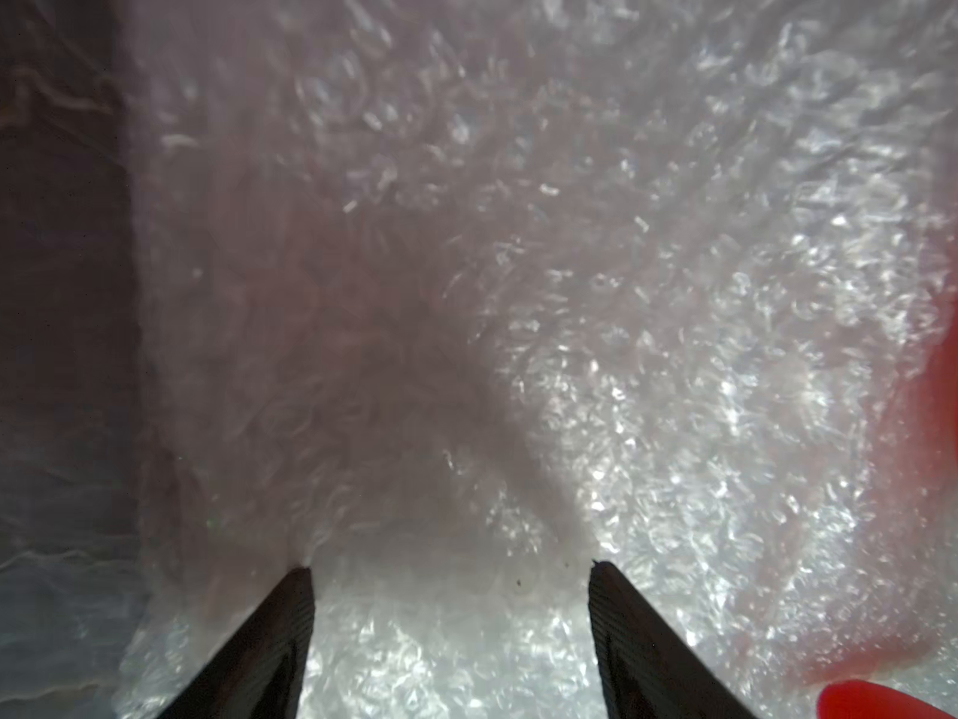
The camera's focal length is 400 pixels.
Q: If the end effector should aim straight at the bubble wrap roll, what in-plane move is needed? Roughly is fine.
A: 22 mm to the right, then 66 mm up
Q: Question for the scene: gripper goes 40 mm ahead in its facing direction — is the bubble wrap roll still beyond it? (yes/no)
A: no
